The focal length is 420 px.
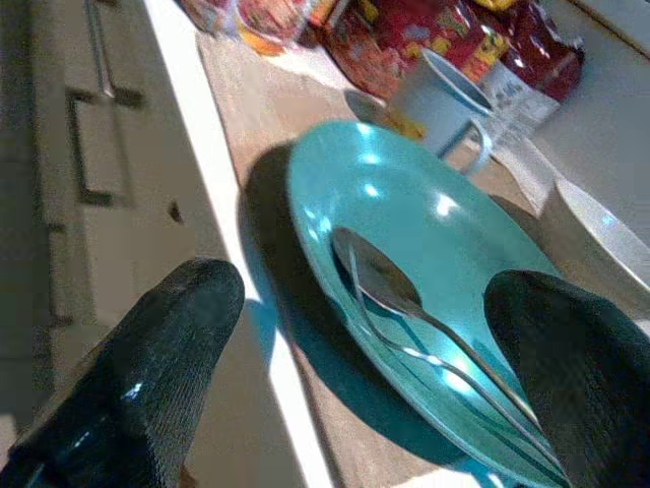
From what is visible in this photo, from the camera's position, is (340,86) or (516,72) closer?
(340,86)

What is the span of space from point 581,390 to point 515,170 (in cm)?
60.2

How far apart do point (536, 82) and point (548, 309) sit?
1.808ft

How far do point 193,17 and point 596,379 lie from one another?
357 millimetres

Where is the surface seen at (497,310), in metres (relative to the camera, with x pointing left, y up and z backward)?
(-0.041, -0.015, -0.099)

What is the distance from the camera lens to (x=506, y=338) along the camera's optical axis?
3.75 inches

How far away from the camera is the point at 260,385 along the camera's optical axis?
6.46 inches

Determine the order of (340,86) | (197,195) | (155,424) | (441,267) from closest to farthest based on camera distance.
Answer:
1. (155,424)
2. (197,195)
3. (441,267)
4. (340,86)

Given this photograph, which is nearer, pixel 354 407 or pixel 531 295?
pixel 531 295

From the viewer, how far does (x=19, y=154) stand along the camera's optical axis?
958mm

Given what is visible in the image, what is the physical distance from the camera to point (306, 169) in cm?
21.5

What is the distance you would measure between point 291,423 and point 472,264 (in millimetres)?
194

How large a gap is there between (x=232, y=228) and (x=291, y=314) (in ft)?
0.172

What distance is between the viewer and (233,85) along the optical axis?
288 mm

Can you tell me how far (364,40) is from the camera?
427mm

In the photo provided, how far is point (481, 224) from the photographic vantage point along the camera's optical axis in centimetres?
31.6

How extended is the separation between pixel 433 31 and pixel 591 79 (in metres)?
0.306

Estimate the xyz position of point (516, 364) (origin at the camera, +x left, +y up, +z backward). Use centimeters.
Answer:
(-4.2, -2.6, -9.1)

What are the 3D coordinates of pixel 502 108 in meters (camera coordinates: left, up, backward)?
(-0.230, 0.184, -0.540)

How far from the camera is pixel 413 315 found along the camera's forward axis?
0.664ft

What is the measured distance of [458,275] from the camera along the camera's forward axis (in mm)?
279

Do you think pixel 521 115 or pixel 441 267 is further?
pixel 521 115

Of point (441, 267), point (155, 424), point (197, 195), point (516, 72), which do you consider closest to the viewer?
point (155, 424)
